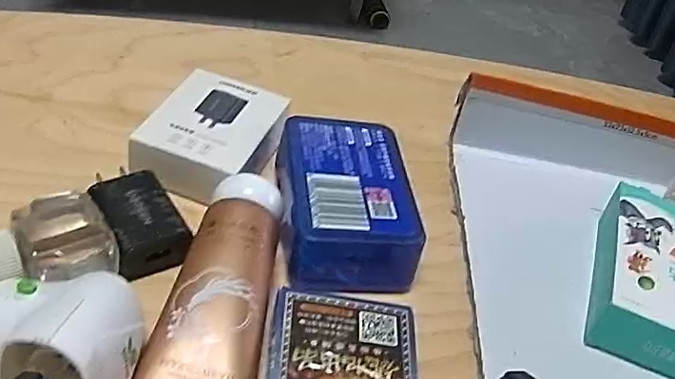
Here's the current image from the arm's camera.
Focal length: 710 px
Which way, right or left, should you tell someone standing in front of the camera and facing it to turn so the gold tube is straight ahead?
right
To back away from the black adapter, should the gripper move toward the right or left side of the image?
right
Would someone who claims the gold tube lies right of the image centre be mistaken?
yes
Reading the image from its top edge downward, does the black adapter come after the gold tube?
no
